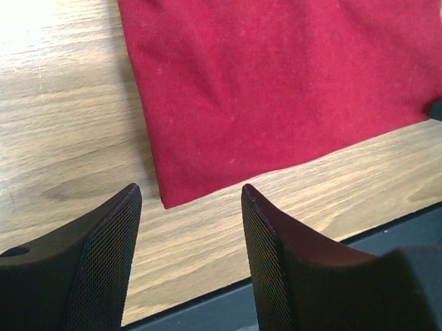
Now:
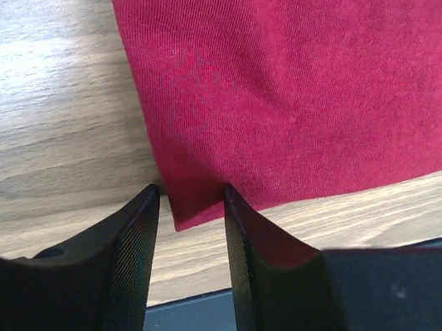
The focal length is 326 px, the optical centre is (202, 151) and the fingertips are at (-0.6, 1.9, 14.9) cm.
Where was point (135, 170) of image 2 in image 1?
[149, 174]
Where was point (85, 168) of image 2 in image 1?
[116, 173]
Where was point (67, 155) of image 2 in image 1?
[105, 162]
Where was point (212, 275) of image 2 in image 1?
[208, 273]
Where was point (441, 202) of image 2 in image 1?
[362, 194]
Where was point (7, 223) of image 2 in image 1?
[56, 223]
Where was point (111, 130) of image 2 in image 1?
[134, 143]
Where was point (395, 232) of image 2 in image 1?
[338, 224]
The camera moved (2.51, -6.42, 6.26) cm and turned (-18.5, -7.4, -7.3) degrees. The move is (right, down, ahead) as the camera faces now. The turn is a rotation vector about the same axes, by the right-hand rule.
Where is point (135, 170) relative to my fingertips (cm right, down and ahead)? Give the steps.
Same point in image 1: (149, 174)
Lens distortion: small
Without the rotation = (149, 174) rotated by (18.5, 7.4, 7.3) degrees = (195, 63)
Shift in y = 63 - 170 = -107 px
Pixels from centre = 63 - 151 = -88 px
Depth = (focal length · move down - pixels from centre · move ahead) / shift = (326 · (-6.42) - (-88) · 6.26) / (-107) = (-2092.92 - (-550.88)) / (-107) = -1542.04 / (-107) = 14.4 cm
Right of the camera = (x - centre x) · depth / focal length = (135 - 202) · 14.4 / 326 = -3.0 cm
Down from the camera = (y - centre y) · depth / focal length = (170 - 151) · 14.4 / 326 = 0.8 cm
From the fingertips = (right, down, depth) - fingertips = (-3.0, 0.8, 14.4) - (-0.6, 1.9, 14.9) = (-2.4, -1.1, -0.5) cm
Between the fingers? maybe
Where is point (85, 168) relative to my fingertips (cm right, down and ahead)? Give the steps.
Same point in image 1: (116, 173)
Lens distortion: small
Without the rotation = (116, 173) rotated by (18.5, 7.4, 7.3) degrees = (162, 58)
Shift in y = 58 - 168 = -110 px
Pixels from centre = 58 - 151 = -93 px
Depth = (focal length · move down - pixels from centre · move ahead) / shift = (326 · (-6.42) - (-93) · 6.26) / (-110) = (-2092.92 - (-582.18)) / (-110) = -1510.74 / (-110) = 13.7 cm
Right of the camera = (x - centre x) · depth / focal length = (85 - 202) · 13.7 / 326 = -4.9 cm
Down from the camera = (y - centre y) · depth / focal length = (168 - 151) · 13.7 / 326 = 0.7 cm
From the fingertips = (right, down, depth) - fingertips = (-4.9, 0.7, 13.7) - (-0.6, 1.9, 14.9) = (-4.3, -1.2, -1.2) cm
Between the fingers? maybe
